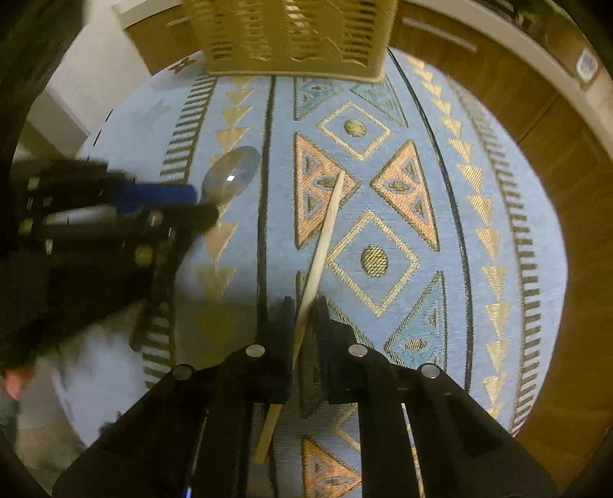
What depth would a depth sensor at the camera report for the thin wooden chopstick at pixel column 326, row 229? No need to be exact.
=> around 6 in
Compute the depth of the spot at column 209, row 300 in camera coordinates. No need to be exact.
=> around 5 in
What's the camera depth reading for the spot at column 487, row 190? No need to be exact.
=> around 6 in
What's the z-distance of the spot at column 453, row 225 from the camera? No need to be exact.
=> around 6 in
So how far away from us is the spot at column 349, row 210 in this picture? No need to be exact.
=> around 6 in
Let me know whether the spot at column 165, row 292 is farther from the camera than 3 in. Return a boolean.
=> true
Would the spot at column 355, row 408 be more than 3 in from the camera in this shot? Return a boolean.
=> true
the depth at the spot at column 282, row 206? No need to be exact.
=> around 6 in
